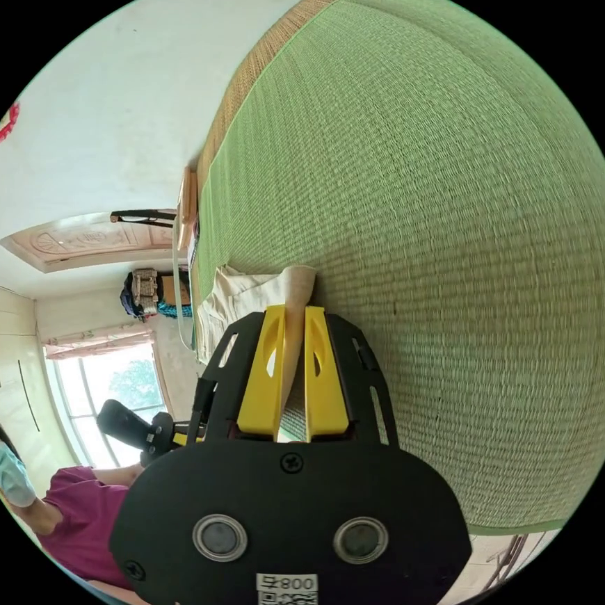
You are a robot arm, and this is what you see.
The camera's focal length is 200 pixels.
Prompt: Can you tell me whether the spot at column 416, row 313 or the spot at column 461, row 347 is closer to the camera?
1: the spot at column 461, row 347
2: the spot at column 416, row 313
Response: 1

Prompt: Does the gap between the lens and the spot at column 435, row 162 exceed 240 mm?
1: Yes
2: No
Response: 2

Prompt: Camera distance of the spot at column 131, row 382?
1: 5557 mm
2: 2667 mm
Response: 2

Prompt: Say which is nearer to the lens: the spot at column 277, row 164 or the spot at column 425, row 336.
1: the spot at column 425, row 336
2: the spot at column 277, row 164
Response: 1

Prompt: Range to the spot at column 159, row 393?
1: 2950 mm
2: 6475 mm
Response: 1

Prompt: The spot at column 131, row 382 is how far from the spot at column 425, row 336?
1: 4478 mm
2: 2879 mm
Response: 1

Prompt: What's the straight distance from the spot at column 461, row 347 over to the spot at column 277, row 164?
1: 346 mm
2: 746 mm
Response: 1

